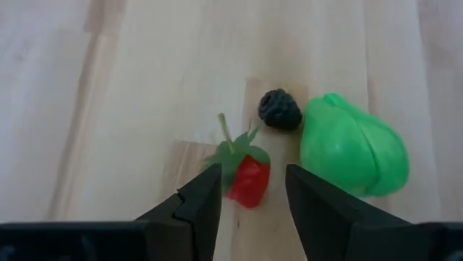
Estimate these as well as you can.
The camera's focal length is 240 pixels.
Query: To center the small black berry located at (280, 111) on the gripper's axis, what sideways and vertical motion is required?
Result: right: 21 millimeters; up: 16 millimeters
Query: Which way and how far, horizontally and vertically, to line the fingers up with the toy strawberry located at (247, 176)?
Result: left: 2 millimeters; down: 17 millimeters
